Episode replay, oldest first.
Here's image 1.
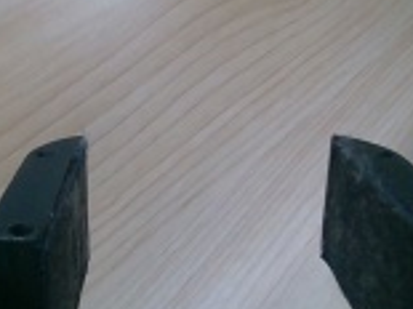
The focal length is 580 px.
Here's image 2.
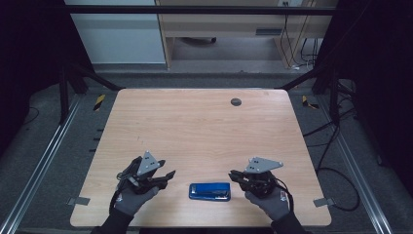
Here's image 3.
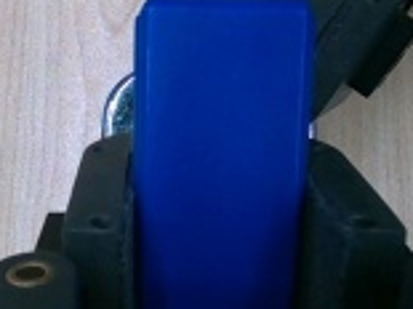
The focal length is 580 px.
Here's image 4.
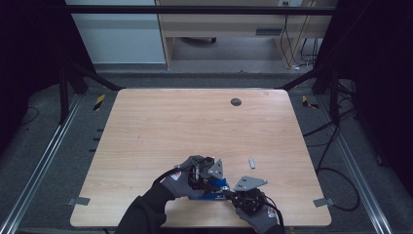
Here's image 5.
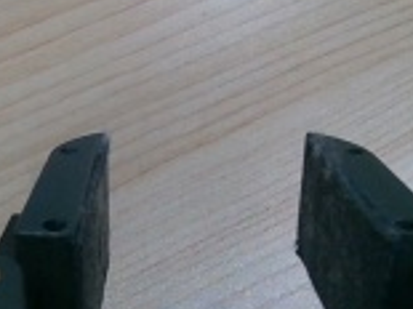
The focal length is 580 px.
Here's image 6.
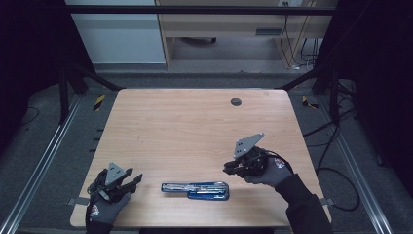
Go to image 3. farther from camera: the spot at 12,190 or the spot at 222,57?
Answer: the spot at 12,190
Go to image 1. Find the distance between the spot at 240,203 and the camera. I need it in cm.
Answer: 21.3 cm
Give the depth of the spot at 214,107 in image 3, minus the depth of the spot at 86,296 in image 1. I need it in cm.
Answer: -12.0 cm
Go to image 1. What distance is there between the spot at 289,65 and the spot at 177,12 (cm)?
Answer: 5.9 cm
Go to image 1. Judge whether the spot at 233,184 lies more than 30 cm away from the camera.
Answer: no
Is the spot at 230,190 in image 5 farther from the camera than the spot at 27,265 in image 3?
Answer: yes
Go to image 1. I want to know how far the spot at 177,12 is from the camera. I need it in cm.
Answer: 26.9 cm
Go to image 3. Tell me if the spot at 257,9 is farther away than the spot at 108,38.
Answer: no
